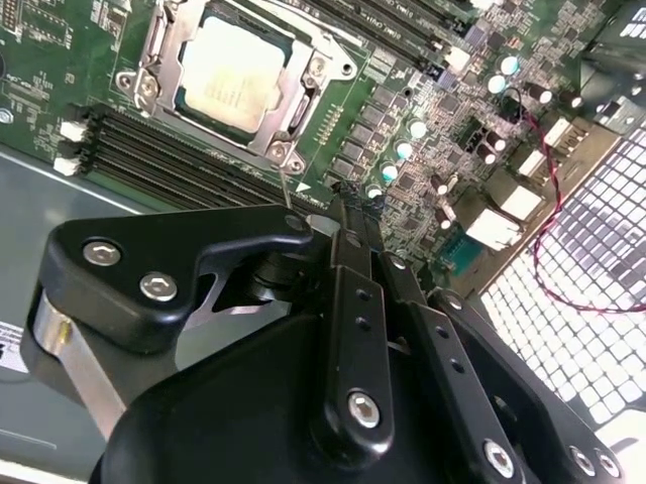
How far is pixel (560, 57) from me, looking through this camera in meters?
0.188

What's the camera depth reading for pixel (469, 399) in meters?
0.074

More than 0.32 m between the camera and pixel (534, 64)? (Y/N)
N

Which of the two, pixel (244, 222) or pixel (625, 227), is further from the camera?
pixel (625, 227)

